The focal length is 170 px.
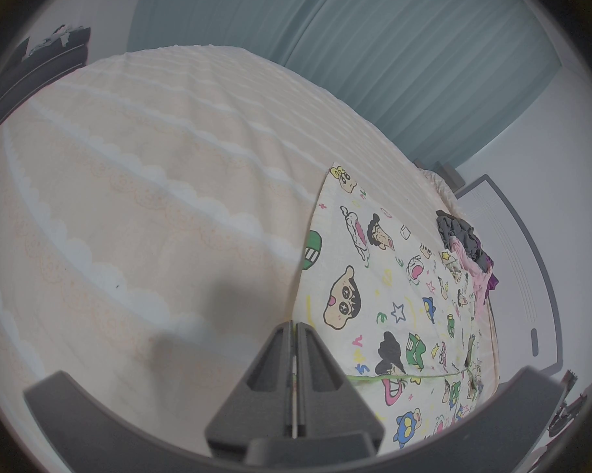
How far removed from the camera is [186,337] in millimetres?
70

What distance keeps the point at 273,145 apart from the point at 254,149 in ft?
0.100

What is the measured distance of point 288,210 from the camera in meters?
0.150

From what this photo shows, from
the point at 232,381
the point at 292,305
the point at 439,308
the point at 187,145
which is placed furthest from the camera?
the point at 439,308

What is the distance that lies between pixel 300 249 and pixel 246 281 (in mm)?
51

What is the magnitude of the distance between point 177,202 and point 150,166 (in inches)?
1.82

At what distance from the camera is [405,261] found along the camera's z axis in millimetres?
215

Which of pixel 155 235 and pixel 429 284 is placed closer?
pixel 155 235

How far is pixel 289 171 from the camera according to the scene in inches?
7.03

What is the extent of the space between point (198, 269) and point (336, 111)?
2.208 feet

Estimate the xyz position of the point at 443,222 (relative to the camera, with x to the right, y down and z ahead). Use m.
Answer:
(0.514, -0.053, 0.474)

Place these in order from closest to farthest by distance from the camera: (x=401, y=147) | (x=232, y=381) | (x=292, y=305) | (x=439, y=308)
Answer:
(x=232, y=381) → (x=292, y=305) → (x=439, y=308) → (x=401, y=147)

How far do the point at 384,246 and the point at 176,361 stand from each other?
0.757ft

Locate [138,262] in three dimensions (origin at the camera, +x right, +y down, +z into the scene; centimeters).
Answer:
(-9.0, 1.5, 7.4)

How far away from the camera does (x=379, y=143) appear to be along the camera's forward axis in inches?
24.23

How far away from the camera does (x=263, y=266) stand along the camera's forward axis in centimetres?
11.3

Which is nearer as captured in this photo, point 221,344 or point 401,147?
point 221,344

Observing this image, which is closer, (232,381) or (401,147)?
(232,381)

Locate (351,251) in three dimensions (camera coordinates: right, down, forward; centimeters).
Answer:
(5.1, 1.4, 15.2)

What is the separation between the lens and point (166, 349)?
0.204 feet

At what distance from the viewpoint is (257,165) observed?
0.159 meters

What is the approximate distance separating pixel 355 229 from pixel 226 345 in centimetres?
15.3

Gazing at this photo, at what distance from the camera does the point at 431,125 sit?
97.7cm
